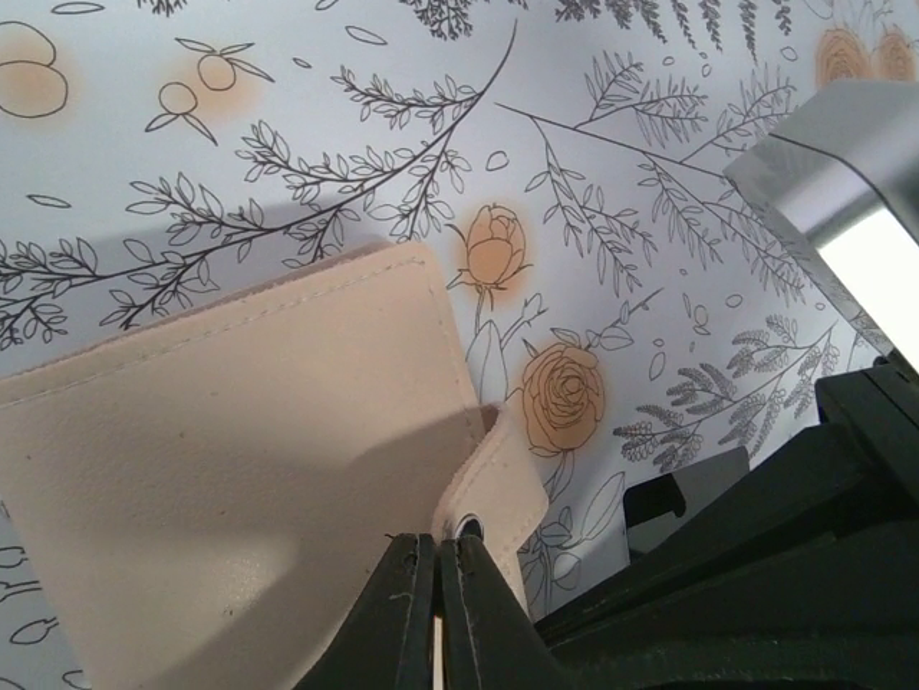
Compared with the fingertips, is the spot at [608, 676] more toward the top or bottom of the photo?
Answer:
The spot at [608, 676] is nearer the bottom of the photo than the fingertips.
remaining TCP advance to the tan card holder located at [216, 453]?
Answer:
Around 0.6 centimetres forward.
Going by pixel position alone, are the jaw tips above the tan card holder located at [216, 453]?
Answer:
No.
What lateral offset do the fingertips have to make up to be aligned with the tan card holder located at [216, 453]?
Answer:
I'd say 3.4 centimetres to the left.
